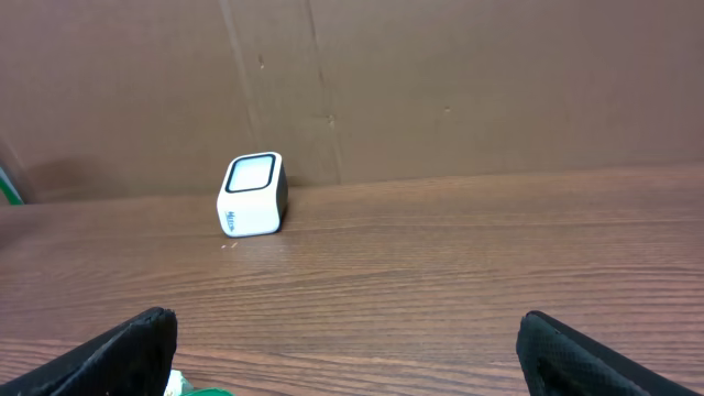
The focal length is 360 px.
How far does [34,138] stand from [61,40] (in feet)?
0.854

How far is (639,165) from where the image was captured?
0.551 metres

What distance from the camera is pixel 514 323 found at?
0.316 m

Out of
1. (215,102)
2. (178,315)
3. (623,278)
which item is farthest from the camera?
(215,102)

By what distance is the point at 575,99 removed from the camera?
1.730 ft

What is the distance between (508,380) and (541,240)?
203 millimetres

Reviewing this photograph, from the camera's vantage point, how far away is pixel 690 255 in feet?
1.178

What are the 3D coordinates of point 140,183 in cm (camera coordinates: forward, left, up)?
(77.8, 45.8, 3.0)

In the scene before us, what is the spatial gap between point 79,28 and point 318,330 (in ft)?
2.307

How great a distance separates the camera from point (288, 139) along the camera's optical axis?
64.7cm

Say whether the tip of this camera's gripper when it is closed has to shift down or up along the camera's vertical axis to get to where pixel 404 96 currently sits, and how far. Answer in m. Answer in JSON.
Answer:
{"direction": "up", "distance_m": 0.196}

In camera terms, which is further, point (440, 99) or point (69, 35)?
point (69, 35)

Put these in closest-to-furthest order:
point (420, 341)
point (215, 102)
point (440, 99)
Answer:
1. point (420, 341)
2. point (440, 99)
3. point (215, 102)

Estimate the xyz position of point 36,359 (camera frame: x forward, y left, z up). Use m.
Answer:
(0.366, 0.323, -0.168)

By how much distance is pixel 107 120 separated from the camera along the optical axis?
2.374ft

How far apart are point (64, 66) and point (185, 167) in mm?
295

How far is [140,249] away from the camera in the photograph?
21.68 inches

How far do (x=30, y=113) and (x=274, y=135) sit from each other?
56.4cm

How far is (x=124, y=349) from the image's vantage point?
0.245 feet

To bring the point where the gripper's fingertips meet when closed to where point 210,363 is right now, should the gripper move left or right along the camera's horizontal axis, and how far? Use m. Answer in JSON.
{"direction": "left", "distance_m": 0.128}

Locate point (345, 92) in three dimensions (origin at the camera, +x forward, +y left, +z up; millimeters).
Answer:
(589, 5, 171)

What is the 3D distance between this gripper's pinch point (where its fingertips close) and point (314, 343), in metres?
0.259

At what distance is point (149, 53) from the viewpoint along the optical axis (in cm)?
63.4

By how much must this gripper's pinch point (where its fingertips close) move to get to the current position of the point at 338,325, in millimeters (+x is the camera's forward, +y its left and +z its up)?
(253, 10, -90)

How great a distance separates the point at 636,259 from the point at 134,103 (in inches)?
32.38

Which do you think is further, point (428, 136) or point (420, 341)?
point (428, 136)

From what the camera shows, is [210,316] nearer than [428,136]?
Yes
